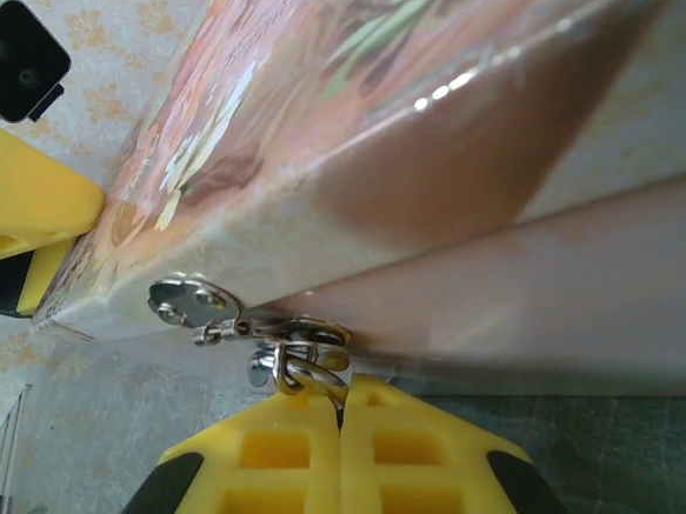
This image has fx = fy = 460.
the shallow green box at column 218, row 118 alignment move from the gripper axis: no shallow green box in view
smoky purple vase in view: no
